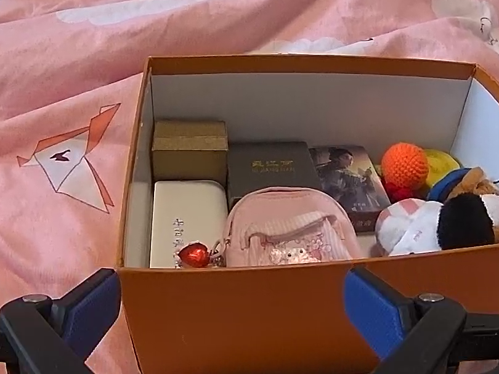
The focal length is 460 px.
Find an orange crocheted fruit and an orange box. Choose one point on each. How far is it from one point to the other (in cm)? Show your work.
Orange crocheted fruit: at (404, 162), depth ≈ 36.8 cm
Orange box: at (226, 326), depth ≈ 21.1 cm
Difference across the image ≈ 16.7 cm
Depth difference = 36.8 - 21.1 = 15.7 cm
Distance = sqrt(difference across the image^2 + depth difference^2) = sqrt(16.7^2 + 15.7^2) = 22.9 cm
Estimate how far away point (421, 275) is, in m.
0.201
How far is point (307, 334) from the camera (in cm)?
22.2
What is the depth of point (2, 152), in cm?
39.0
